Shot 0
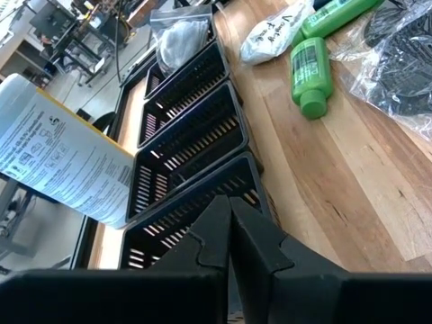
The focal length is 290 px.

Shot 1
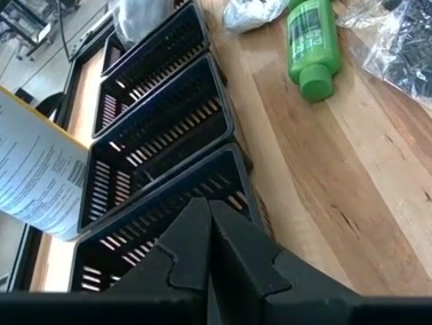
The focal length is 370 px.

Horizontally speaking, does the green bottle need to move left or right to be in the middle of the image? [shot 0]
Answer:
left
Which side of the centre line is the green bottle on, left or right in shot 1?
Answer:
right
